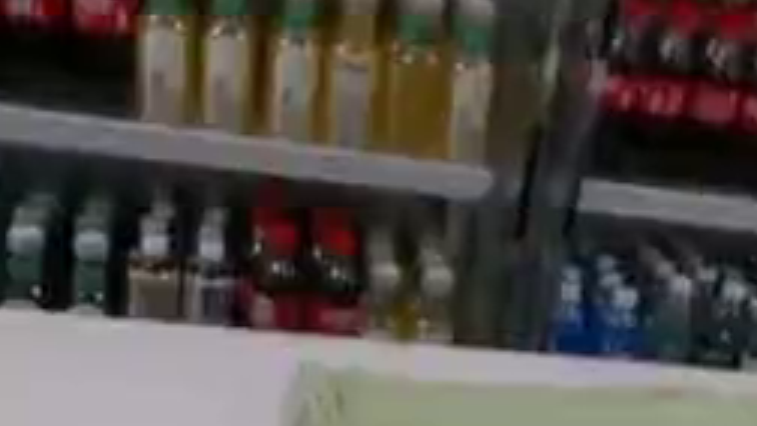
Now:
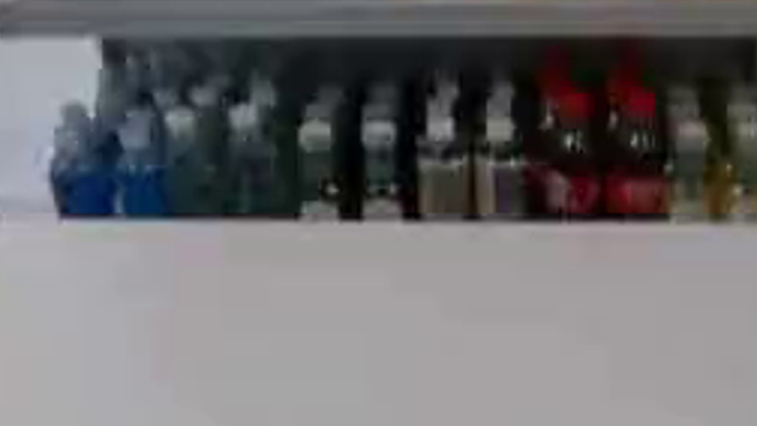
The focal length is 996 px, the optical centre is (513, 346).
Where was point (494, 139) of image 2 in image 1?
[204, 258]
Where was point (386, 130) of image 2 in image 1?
[98, 239]
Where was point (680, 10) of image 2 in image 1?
[382, 166]
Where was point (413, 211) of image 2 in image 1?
[120, 315]
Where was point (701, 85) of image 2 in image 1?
[397, 231]
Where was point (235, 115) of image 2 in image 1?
out of view
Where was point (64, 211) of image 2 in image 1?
out of view
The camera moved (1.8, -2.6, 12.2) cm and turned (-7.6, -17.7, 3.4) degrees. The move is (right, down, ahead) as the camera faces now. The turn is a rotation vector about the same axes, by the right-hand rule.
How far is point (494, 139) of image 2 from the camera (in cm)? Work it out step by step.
Match in image 1: (204, 258)
Lens distortion: small
With the camera's turn undone = (204, 258) rotated by (7.6, 17.7, -3.4) degrees = (510, 138)
Shift in x = 510 − 494 = 16 px
Pixels from centre = 510 − 513 = -3 px
Depth = (focal length × move right − pixels from centre × move ahead) / shift = (996 × 1.8 − (-3) × 12.2) / 16 = (1792.8 − (-36.6)) / 16 = 1829.4 / 16 = 114.3 cm
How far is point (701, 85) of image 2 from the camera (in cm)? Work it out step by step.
Match in image 1: (397, 231)
Lens distortion: small
With the camera's turn undone = (397, 231) rotated by (7.6, 17.7, -3.4) degrees = (698, 89)
Shift in y = 89 − 85 = 4 px, too small to triangulate
Depth by eye ≈ 125.7 cm
